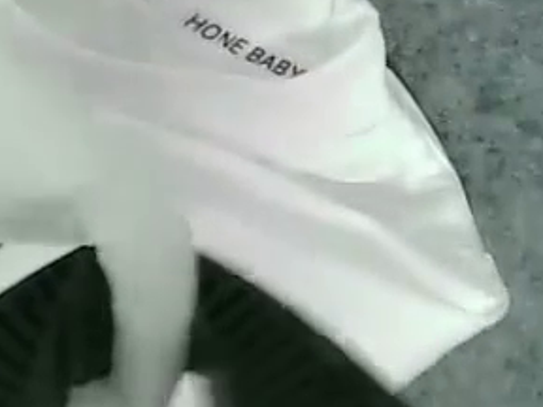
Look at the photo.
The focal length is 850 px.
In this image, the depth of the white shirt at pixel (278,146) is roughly 16.9 cm.
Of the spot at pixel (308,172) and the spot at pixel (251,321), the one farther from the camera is the spot at pixel (308,172).
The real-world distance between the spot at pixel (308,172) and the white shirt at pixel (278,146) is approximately 0.8 cm.
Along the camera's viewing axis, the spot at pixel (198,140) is 16.7 cm out.
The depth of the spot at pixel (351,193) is 17.3 cm.
